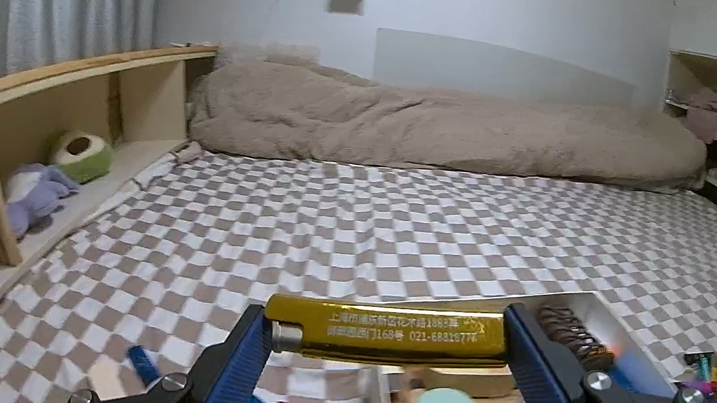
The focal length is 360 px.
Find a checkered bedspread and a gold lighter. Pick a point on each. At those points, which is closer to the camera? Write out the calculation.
Checkered bedspread: at (223, 233), depth ≈ 59.7 cm
Gold lighter: at (355, 332), depth ≈ 10.1 cm
Depths: 10.1 < 59.7
Closer: gold lighter
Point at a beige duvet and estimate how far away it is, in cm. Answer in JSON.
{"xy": [265, 110], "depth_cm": 94.0}
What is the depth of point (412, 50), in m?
1.188
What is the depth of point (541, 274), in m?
0.587
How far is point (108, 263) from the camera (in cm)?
43.9
